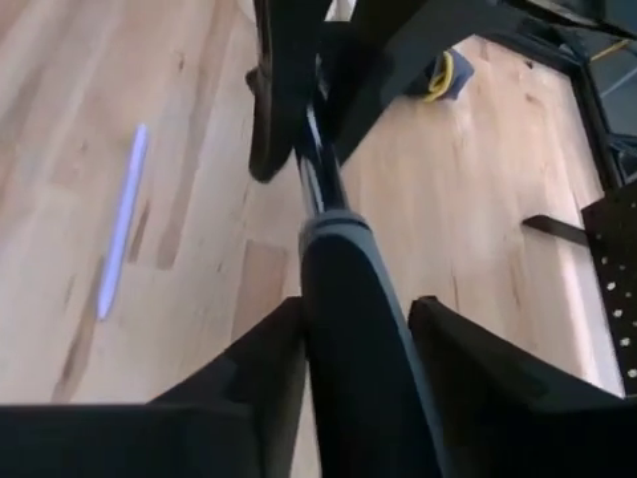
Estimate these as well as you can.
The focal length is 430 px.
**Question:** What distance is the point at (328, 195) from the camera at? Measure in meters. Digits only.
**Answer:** 0.116

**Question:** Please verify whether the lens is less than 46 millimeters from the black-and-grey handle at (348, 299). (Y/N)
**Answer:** N

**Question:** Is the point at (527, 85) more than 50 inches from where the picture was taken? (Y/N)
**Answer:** N

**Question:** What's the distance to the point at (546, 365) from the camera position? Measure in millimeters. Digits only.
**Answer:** 68

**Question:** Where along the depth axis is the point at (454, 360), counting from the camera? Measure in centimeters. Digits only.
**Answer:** 7.8

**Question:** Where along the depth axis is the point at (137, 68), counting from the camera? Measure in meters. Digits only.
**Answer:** 0.333

